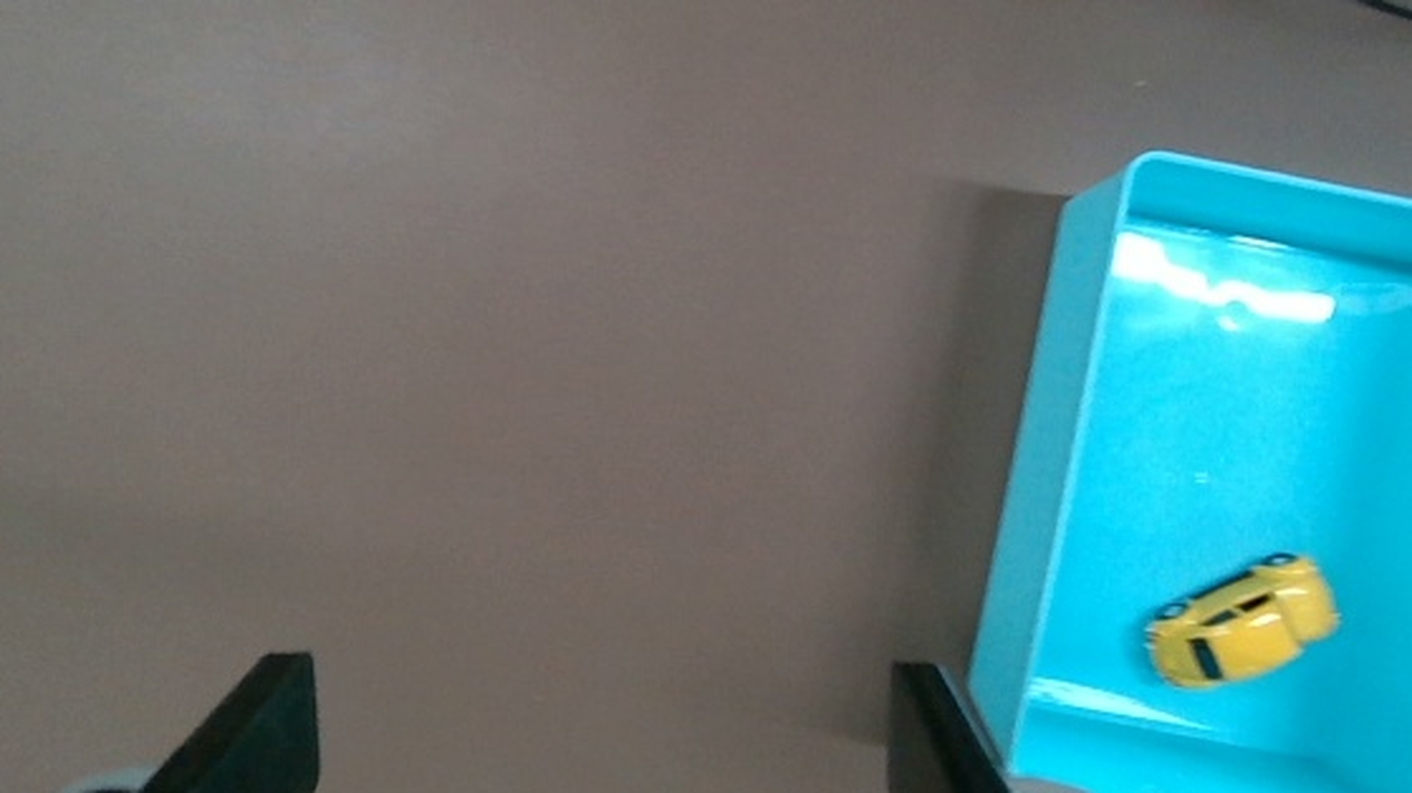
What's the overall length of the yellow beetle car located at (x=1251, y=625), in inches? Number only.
4.1
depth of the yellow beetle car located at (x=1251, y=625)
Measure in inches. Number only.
21.2
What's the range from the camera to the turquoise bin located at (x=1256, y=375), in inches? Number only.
22.3
